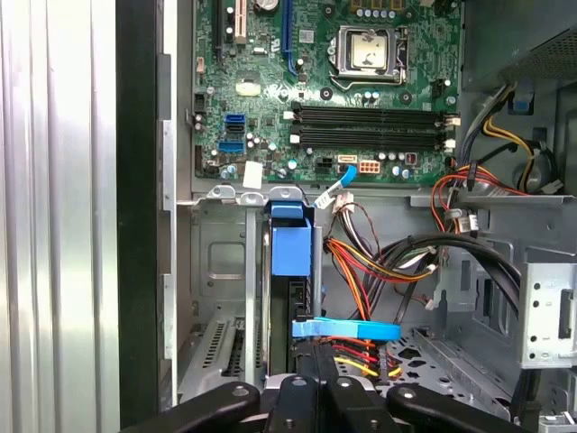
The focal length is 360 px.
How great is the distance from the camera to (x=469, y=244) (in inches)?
10.61

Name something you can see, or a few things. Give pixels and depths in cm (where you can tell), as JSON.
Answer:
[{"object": "disk", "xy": [292, 302], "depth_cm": 20.1}, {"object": "flat blue data cable", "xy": [347, 330]}, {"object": "bright blue rail", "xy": [290, 246], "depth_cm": 19.5}]

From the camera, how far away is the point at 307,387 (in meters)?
0.11

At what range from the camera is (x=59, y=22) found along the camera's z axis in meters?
0.33

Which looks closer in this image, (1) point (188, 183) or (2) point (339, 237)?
(1) point (188, 183)

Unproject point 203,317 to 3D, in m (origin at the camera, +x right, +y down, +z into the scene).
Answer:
(-0.084, 0.095, 0.350)

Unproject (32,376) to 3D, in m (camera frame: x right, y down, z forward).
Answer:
(-0.253, 0.154, 0.348)

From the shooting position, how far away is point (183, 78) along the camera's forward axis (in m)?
0.30

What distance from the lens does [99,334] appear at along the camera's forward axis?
35.1 cm

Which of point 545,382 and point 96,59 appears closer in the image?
point 545,382

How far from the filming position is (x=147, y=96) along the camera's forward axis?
17.0 centimetres

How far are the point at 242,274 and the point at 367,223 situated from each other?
133 mm

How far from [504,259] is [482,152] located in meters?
0.15

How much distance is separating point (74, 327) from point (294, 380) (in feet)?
1.04

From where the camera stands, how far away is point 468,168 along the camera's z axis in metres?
0.31

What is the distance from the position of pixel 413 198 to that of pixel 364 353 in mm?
192

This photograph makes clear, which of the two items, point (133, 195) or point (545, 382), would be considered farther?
point (545, 382)

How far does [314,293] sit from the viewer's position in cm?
20.6
